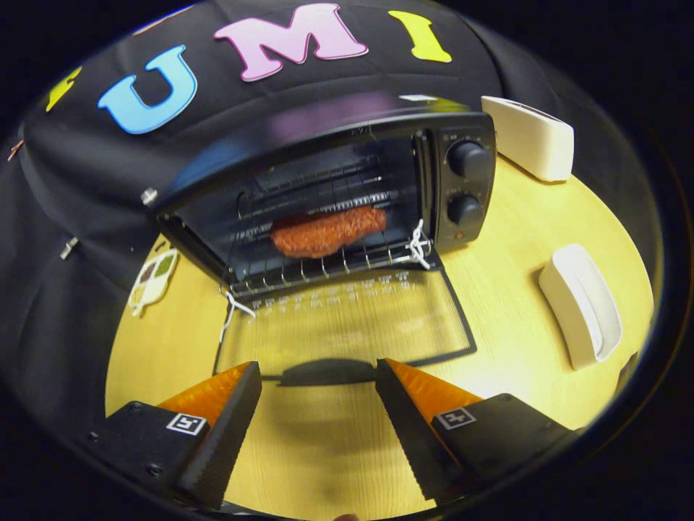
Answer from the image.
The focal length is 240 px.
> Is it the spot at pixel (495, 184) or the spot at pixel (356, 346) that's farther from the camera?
spot at pixel (495, 184)
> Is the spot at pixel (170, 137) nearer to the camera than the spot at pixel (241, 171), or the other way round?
spot at pixel (241, 171)
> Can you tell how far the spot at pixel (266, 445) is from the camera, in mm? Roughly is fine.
169
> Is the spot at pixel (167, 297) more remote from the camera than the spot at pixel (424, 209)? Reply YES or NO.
YES
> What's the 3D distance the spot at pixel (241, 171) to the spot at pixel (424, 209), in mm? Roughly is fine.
171
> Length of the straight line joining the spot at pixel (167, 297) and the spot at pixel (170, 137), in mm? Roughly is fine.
515
